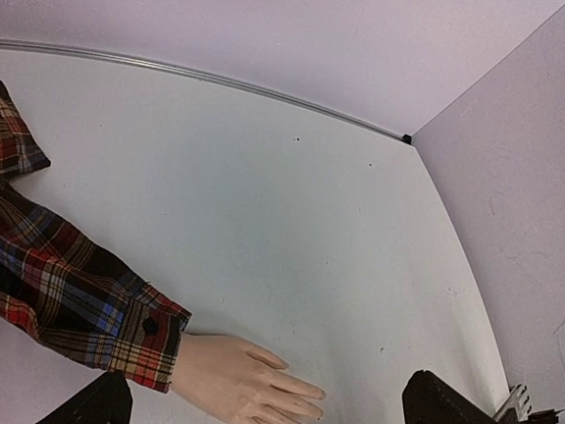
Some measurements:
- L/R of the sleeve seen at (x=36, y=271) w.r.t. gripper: left
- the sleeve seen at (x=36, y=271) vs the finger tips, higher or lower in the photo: higher
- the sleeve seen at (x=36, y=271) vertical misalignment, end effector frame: 4.6 cm down
